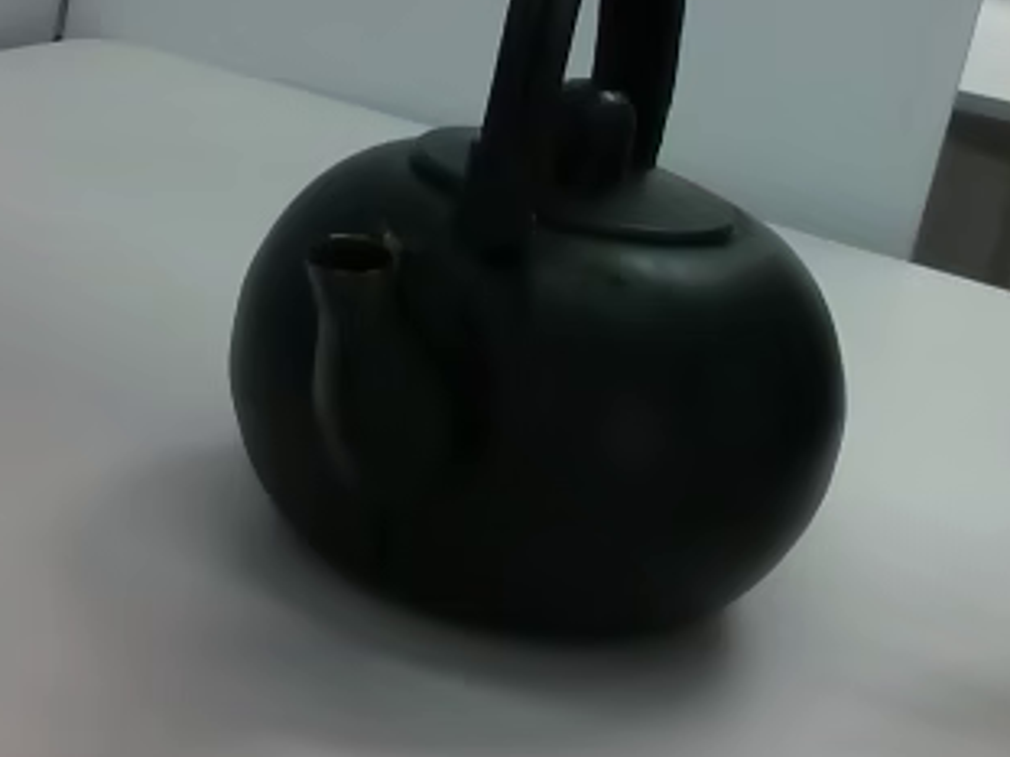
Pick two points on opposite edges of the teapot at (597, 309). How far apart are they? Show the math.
True span ~ 11.8 cm
Edge pixels: (397, 140), (820, 496)
Span in pixels = sqrt((820 - 397)**2 + (496 - 140)**2) = 553 px
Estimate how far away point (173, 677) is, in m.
0.366
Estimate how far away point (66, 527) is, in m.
0.416
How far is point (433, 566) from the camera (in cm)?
38.8
